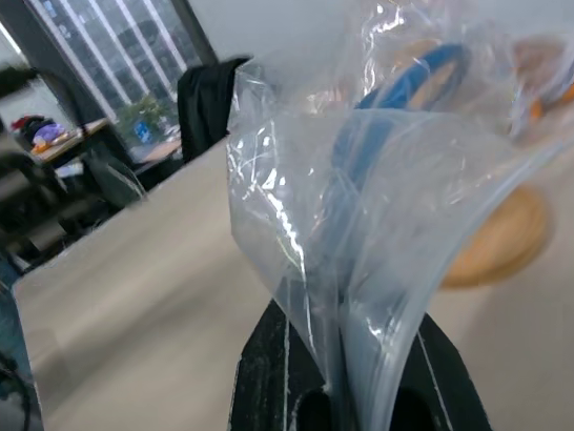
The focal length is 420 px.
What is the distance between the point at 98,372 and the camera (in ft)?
1.165

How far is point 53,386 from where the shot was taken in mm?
366

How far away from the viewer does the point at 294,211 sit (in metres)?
0.097

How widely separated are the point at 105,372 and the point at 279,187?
1.052ft

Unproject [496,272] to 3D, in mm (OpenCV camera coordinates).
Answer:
(122, 33, 240)

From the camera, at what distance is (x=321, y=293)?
0.075m

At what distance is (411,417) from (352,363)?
0.037 ft

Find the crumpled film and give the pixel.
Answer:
(377, 177)

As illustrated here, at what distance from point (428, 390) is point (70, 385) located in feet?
1.267

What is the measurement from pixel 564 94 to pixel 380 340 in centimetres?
35.5

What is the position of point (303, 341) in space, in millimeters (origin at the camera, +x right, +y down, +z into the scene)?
(3, 21, 68)

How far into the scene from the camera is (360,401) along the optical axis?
0.210 feet

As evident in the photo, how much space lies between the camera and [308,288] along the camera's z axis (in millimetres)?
76

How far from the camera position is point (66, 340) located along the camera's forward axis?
1.406 feet

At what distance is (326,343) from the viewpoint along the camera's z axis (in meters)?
0.068
